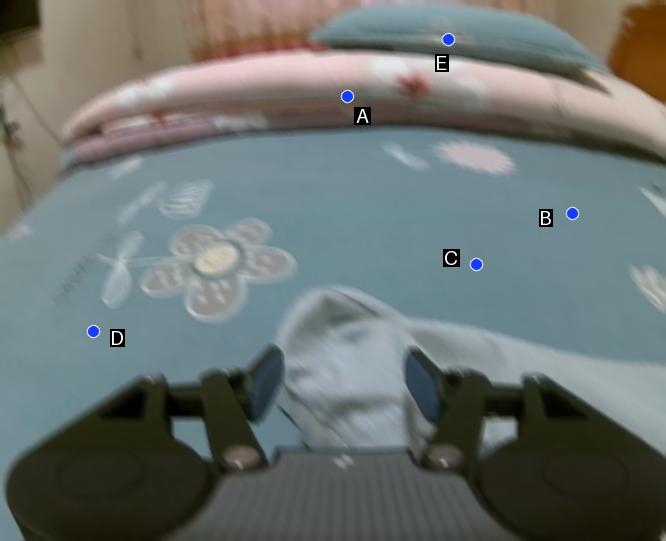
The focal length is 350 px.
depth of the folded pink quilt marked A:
65.4cm.
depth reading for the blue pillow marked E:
60.5cm.
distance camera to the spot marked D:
29.7cm.
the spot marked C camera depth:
33.8cm.
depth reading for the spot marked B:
40.6cm.
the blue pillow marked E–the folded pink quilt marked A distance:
27.1cm.
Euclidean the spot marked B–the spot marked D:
62.7cm.
